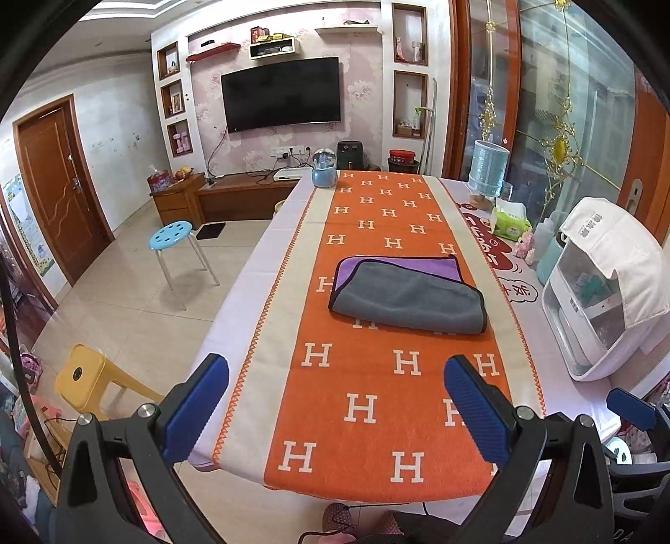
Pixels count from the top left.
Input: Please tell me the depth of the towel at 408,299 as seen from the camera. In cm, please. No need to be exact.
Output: ~49 cm
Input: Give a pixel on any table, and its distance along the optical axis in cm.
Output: 260,268, 59 cm
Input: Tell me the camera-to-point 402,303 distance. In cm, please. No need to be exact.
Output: ~48 cm
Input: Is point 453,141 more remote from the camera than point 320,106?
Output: No
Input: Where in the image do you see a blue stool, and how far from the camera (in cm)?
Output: 172,234, 134 cm
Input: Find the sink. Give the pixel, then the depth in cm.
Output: Not visible
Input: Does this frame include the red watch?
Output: No
